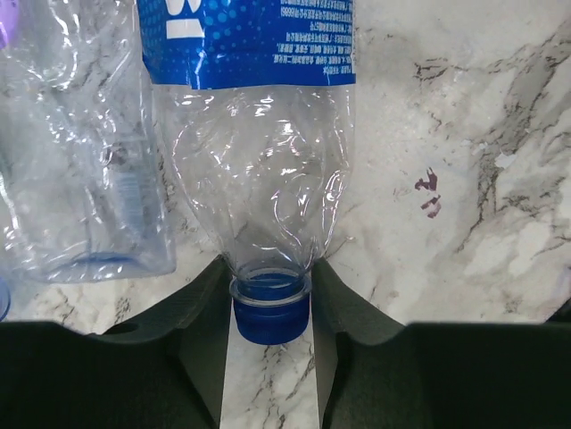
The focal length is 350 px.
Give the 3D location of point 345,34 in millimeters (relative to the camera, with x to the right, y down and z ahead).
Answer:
(18, -57, 107)

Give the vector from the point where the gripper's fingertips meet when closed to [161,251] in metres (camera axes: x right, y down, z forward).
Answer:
(-0.051, -0.004, 0.010)

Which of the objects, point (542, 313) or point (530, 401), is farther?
point (542, 313)

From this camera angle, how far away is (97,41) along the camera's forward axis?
0.447 feet

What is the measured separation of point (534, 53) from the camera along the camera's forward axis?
0.139m

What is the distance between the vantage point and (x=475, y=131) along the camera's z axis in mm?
147

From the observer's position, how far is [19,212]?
0.506 feet

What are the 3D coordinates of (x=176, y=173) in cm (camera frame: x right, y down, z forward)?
(-4.1, -1.7, 12.8)

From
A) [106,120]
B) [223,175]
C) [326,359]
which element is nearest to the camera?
[326,359]

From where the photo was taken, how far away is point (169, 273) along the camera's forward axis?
16.2 centimetres

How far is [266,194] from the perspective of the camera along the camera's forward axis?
0.411 feet

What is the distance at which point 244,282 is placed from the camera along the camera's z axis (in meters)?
0.130

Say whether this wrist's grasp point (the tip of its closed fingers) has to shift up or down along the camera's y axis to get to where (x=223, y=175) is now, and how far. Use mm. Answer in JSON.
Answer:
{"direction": "up", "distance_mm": 34}

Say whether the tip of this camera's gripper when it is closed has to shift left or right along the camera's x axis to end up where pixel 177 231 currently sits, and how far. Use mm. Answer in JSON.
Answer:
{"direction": "left", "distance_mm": 43}

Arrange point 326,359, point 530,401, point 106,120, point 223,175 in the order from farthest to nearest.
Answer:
point 106,120
point 223,175
point 326,359
point 530,401

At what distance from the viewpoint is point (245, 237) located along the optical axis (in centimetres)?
12.9

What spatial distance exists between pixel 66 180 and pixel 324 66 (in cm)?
12.0

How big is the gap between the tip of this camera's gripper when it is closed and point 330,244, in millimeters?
29

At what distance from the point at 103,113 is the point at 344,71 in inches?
3.94

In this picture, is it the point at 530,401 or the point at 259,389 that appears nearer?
the point at 530,401

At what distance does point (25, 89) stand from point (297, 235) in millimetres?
126

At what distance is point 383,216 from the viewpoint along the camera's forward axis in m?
0.156

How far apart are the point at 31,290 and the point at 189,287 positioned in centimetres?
11.0

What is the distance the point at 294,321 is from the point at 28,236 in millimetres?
126

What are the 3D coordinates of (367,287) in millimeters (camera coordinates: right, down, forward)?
(37, 32, 165)

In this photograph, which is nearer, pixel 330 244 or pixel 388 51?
pixel 388 51

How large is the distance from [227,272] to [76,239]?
0.264 feet
